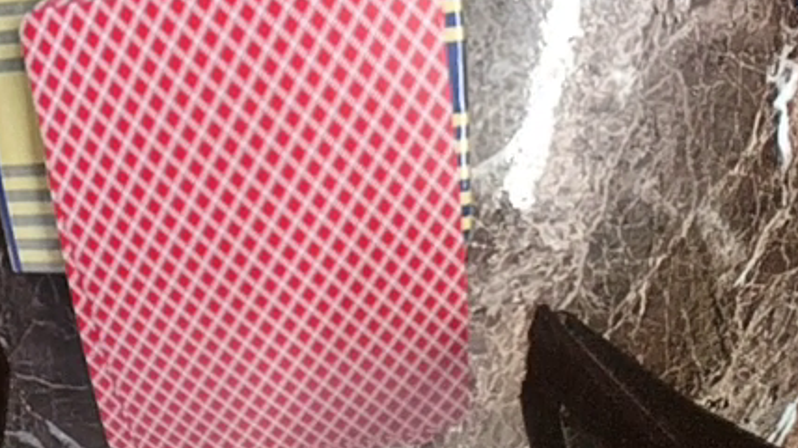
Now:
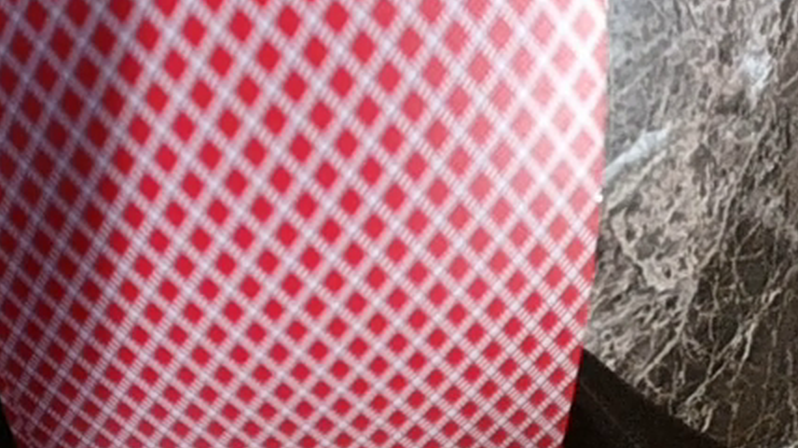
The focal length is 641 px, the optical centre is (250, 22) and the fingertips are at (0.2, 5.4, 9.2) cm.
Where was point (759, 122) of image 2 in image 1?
[629, 119]
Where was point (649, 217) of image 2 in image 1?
[540, 190]
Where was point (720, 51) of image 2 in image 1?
[589, 65]
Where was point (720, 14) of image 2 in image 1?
[588, 37]
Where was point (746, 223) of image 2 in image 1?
[626, 198]
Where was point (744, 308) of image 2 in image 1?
[634, 269]
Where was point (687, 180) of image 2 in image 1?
[568, 162]
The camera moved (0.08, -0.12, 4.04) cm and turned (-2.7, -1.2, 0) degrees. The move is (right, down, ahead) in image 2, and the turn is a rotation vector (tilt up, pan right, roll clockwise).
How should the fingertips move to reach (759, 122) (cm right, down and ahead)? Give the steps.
Match in image 1: (629, 119)
Lens distortion: too large to triangulate
Estimated depth ≈ 8.4 cm
Right of the camera ≈ 8.7 cm
Down from the camera ≈ 1.7 cm
Offset = (right, down, depth) - fingertips = (8.7, 1.7, 8.4) - (0.2, 5.4, 9.2) = (8.5, -3.7, -0.8) cm
Between the fingers? no
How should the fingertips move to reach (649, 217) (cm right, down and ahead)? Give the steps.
Match in image 1: (540, 190)
Lens distortion: too large to triangulate
Estimated depth ≈ 8.8 cm
Right of the camera ≈ 6.6 cm
Down from the camera ≈ 3.2 cm
Offset = (right, down, depth) - fingertips = (6.6, 3.2, 8.8) - (0.2, 5.4, 9.2) = (6.4, -2.2, -0.4) cm
Between the fingers? no
